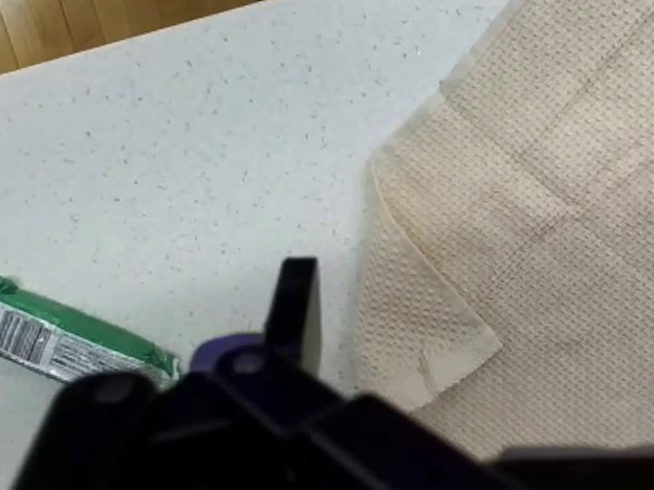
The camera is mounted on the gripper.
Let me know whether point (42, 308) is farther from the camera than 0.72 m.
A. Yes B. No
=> B
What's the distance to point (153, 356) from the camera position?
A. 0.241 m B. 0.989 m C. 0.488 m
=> C
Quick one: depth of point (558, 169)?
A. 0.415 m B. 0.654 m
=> A
